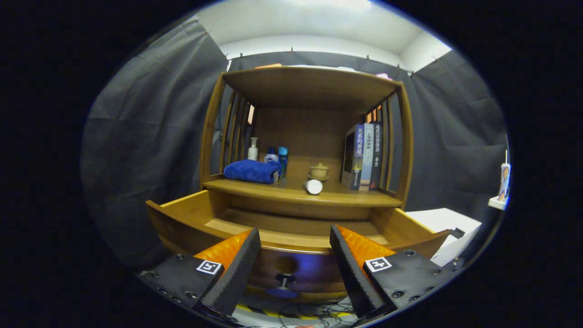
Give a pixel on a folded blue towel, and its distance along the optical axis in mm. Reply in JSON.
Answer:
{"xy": [252, 171], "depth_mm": 451}

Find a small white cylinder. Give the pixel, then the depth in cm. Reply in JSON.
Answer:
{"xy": [313, 186], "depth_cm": 36.7}

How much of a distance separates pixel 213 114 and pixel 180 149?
0.62 metres

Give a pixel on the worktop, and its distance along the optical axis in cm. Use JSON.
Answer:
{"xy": [337, 197], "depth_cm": 36.8}

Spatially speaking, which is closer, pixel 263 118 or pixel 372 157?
pixel 372 157

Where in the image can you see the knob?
(284,278)

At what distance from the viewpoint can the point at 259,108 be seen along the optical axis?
67.5cm

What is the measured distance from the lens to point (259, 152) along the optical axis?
70.3 centimetres

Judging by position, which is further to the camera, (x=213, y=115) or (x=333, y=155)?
(x=333, y=155)

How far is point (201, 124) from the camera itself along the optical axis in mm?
874

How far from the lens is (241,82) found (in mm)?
398

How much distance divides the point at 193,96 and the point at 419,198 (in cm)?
186.3

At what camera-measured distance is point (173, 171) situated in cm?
69.1

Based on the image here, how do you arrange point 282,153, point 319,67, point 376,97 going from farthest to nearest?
1. point 282,153
2. point 376,97
3. point 319,67

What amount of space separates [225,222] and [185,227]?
24.8 centimetres

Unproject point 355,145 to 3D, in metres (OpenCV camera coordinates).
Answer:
(0.194, -0.091, 0.450)

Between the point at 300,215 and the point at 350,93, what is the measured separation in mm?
524

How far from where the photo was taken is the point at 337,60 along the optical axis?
0.89 meters

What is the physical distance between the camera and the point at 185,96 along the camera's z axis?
2.195ft

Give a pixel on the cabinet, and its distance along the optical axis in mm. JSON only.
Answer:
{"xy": [309, 136], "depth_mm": 670}

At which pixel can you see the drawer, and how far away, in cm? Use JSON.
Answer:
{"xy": [291, 228], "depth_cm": 39.9}

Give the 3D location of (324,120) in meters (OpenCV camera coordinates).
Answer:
(0.135, -0.269, 0.656)

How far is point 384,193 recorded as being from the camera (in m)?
0.41
